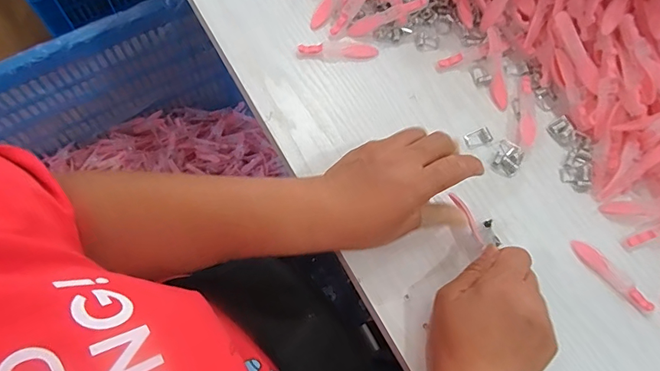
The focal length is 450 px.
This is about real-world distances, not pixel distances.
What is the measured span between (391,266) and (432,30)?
0.246 meters

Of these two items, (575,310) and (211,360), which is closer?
(211,360)

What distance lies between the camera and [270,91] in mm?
431

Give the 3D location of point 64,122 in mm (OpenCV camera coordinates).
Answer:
(-576, -136, 968)

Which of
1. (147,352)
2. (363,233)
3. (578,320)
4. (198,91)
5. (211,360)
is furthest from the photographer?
(198,91)

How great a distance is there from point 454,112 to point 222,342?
29.5 cm

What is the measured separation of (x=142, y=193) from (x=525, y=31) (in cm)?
37.7

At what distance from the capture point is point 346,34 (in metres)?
0.458

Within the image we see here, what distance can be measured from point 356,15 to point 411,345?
12.57 inches

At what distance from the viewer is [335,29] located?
45.3 cm

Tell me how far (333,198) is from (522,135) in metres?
0.207

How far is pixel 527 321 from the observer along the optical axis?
0.313m

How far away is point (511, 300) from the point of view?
1.028 ft

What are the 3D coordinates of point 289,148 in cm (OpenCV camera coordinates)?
(-3.7, -3.3, 41.2)

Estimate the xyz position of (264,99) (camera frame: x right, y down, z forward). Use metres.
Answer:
(-0.062, -0.081, 0.428)

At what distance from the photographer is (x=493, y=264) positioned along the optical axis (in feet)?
1.119

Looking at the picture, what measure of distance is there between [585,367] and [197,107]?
3.328 ft

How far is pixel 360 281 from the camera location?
37.1 cm

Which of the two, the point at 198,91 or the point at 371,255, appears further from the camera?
the point at 198,91

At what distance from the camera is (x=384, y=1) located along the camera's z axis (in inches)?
18.02

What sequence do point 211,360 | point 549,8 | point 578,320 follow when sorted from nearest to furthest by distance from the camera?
point 211,360
point 578,320
point 549,8

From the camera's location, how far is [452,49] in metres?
0.461

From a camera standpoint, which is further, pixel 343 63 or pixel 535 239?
pixel 343 63
